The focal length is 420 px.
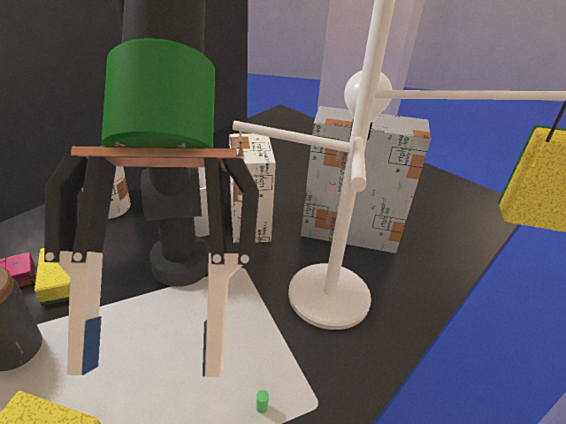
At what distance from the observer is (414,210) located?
31.96 inches

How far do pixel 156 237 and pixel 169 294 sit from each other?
133mm

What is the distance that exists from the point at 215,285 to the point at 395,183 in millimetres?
462

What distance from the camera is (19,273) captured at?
1.936 ft

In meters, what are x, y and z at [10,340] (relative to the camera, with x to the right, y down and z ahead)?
(-0.312, 0.147, 0.471)

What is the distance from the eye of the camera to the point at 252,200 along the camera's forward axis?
234 millimetres

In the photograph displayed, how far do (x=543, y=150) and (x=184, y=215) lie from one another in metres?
0.417

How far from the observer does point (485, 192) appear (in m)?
0.877

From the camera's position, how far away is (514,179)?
0.487 metres

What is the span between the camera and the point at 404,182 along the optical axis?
631 mm

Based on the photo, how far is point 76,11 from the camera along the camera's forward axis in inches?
31.05

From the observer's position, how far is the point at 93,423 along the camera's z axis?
0.427m

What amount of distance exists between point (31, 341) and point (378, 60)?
50.6 cm

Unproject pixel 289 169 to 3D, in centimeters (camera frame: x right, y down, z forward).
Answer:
(1.3, -9.1, 90.4)

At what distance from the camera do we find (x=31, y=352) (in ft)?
1.656

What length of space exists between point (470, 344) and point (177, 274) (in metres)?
1.343

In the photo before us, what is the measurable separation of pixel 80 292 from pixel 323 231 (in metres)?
0.524

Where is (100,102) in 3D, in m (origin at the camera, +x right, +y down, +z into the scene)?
(-0.397, -0.239, 0.906)
